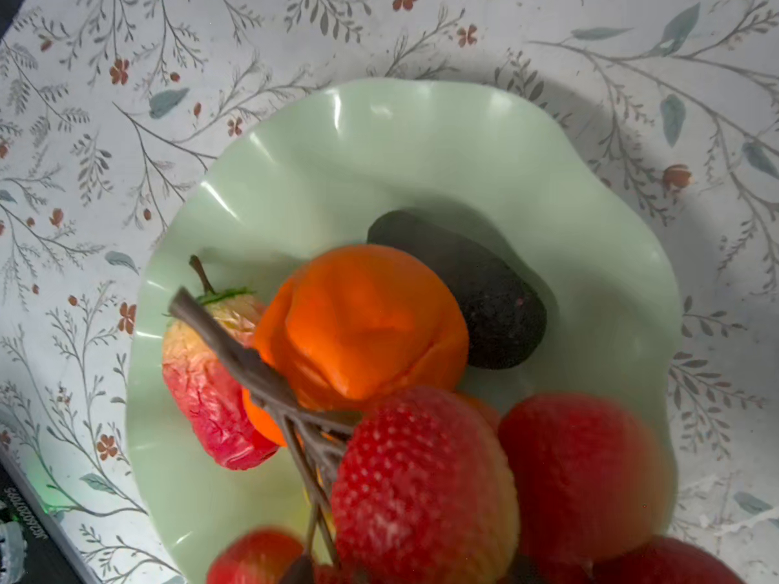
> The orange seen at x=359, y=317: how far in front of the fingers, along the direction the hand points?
Approximately 6.3 centimeters.
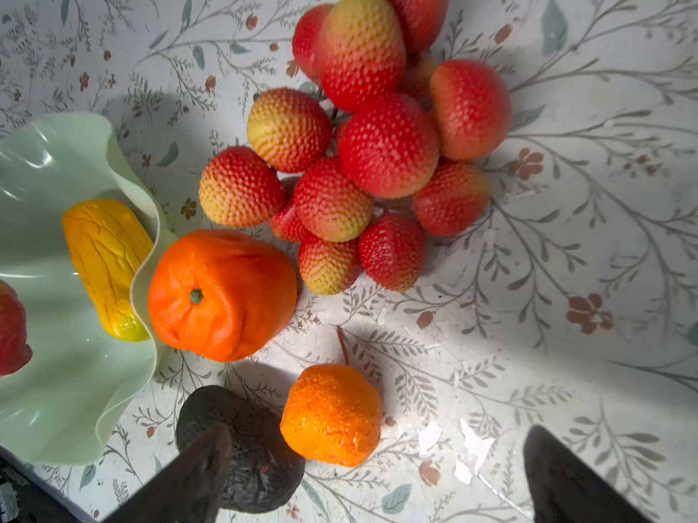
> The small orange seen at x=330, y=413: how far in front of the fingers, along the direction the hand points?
Approximately 4.0 centimeters.
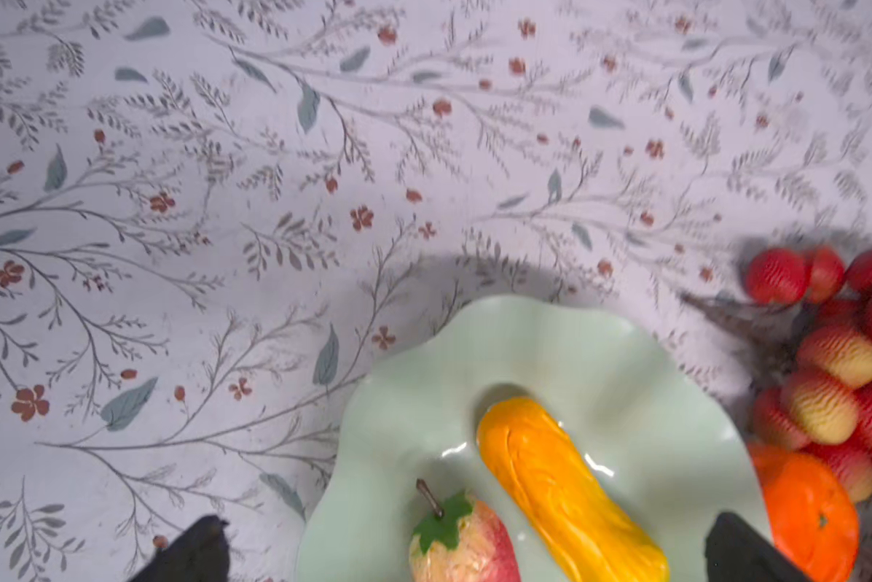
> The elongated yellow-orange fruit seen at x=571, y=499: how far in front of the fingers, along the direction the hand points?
Approximately 11.3 centimeters.
